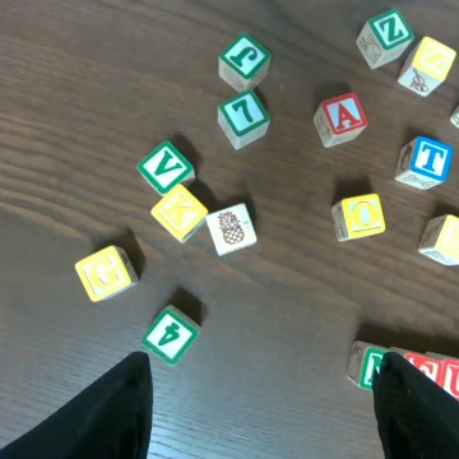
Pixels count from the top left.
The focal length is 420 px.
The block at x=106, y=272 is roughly 3.5 cm across.
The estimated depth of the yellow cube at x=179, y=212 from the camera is 29.7 cm.
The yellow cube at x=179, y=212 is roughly 3.3 cm across.
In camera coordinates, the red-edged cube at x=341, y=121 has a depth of 31.8 cm.
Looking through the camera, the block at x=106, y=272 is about 28.7 cm away.
